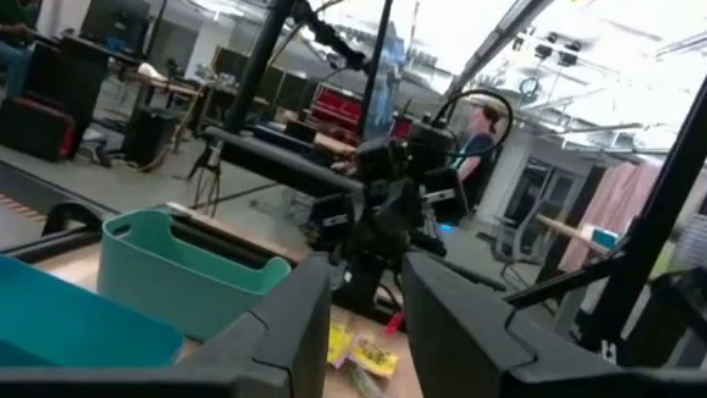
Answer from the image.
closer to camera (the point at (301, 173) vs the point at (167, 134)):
the point at (301, 173)
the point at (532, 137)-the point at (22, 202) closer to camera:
the point at (22, 202)
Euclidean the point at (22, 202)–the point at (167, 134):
6 ft
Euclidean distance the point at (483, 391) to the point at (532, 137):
17 ft
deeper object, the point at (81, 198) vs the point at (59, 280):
the point at (81, 198)
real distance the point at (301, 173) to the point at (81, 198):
9 ft
